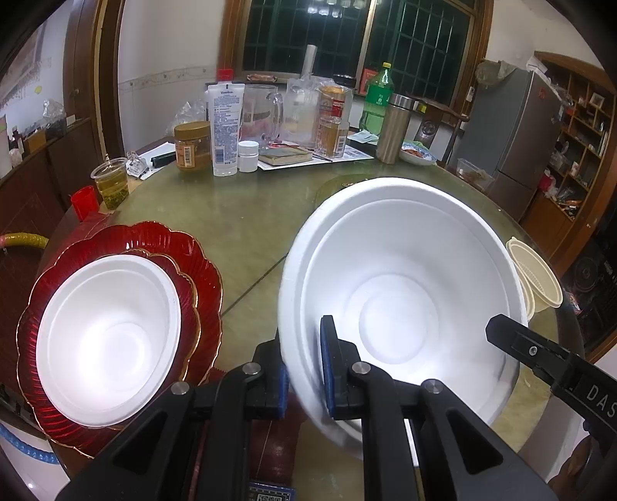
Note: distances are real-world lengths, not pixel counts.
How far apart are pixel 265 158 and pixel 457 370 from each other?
1.408ft

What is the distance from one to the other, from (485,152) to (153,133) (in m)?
2.33

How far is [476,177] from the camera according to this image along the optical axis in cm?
68.6

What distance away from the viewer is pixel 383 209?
5.16 inches

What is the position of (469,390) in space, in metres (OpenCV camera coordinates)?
(0.100, 0.080, 0.104)

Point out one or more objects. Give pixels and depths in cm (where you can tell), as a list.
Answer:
- large white foam bowl (401, 292): 15.1 cm
- steel flask (393, 131): 49.4 cm
- tea cup (111, 185): 28.6 cm
- smaller white foam bowl (108, 339): 13.7 cm
- fridge (516, 127)

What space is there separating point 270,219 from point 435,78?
2023 mm

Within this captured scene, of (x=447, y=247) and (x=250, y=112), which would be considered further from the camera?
(x=250, y=112)

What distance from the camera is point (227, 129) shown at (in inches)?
12.35

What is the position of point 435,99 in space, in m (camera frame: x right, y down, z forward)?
(1.071, -1.339, 1.416)

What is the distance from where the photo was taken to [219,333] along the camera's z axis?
0.13 m

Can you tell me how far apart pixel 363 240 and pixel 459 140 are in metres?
1.97

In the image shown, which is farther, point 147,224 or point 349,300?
point 147,224

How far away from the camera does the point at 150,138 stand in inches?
50.77

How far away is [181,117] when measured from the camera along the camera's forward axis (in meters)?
0.52

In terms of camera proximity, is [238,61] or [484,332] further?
[238,61]

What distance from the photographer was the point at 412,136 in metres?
1.33

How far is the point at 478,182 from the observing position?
27.14 inches
